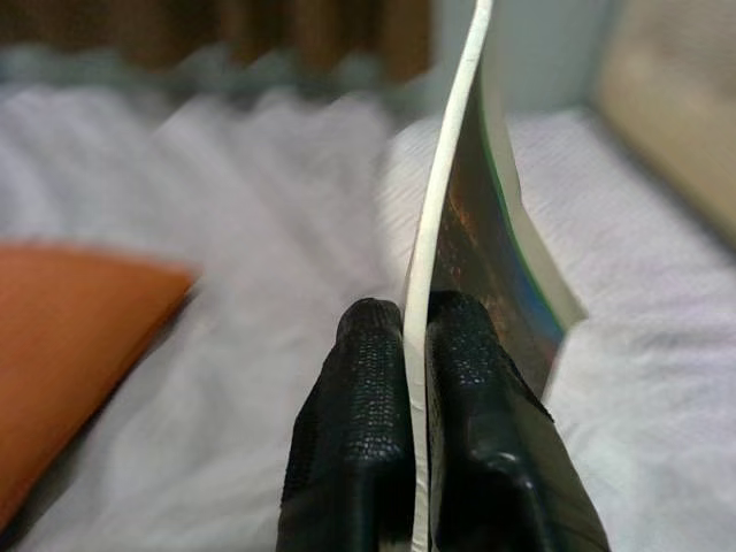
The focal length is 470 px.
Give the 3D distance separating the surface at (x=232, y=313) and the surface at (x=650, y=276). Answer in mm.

505 millimetres

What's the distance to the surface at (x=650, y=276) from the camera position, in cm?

58 centimetres

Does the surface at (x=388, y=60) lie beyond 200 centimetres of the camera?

no

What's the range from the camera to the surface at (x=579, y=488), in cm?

6 centimetres

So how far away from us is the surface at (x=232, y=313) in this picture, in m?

0.50 metres

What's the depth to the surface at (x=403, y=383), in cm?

7 centimetres

